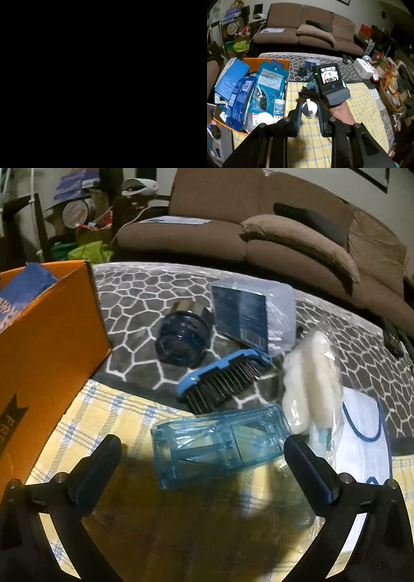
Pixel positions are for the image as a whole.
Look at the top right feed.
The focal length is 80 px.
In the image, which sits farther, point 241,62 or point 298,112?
point 241,62

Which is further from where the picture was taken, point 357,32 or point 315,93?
point 357,32

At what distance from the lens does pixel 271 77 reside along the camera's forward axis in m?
0.240

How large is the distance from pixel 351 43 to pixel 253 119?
176.6 cm

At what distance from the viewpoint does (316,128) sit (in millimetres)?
260

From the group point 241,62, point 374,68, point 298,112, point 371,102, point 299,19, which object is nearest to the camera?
point 298,112

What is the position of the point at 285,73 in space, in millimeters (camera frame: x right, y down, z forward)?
(-83, -34, 264)

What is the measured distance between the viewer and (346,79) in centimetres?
49.4

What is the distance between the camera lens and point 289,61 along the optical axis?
1.074ft

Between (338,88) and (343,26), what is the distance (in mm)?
1678

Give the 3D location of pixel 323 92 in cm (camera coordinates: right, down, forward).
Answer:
(3.3, 2.2, 21.1)

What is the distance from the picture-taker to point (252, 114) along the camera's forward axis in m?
0.166

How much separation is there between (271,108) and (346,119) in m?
0.206

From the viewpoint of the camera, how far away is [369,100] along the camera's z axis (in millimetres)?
411

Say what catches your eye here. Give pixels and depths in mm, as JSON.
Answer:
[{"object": "yellow checked cloth", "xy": [360, 107], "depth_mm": 367}, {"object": "small white pump bottle", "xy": [309, 108], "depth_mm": 105}]

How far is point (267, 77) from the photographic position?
0.232 metres

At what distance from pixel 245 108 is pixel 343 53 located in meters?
1.364

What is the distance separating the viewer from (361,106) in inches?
14.66
